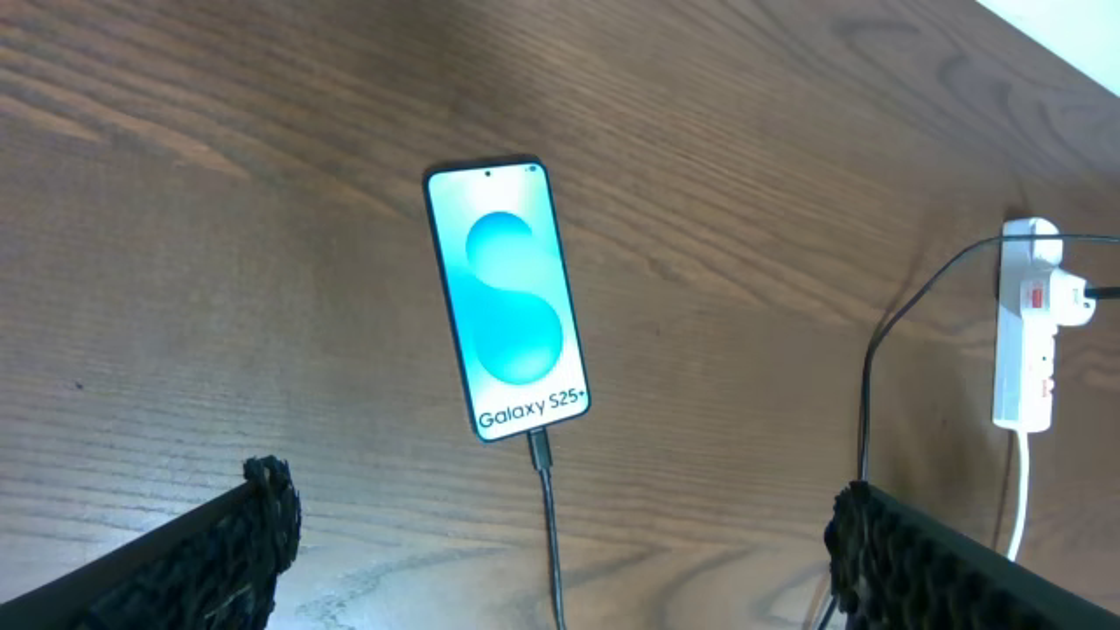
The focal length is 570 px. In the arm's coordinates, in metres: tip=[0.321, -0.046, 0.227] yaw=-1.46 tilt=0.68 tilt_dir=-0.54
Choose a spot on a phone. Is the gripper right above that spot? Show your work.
Phone: at (492, 212)
Going straight down, the gripper lands at: (370, 405)
Error right in the image ≈ 0.062 m
Error up in the image ≈ 0.110 m
Image right, in the arm's axes = (cos(yaw), sin(yaw)) = (cos(-1.46), sin(-1.46)) = (0.111, -0.994)
Image up, in the arm's axes = (-sin(yaw), cos(yaw)) = (0.994, 0.111)
Move = error right × image right + error up × image up = 0.062 × (0.111, -0.994) + 0.110 × (0.994, 0.111) = (0.116, -0.049) m
Target = tip + move = (0.321, -0.046) + (0.116, -0.049) = (0.437, -0.095) m
Length of the move = √(0.116² + (-0.049)²) = 0.126 m
Lined up (within 0.02 m)? 0.126 ≥ 0.02, so no
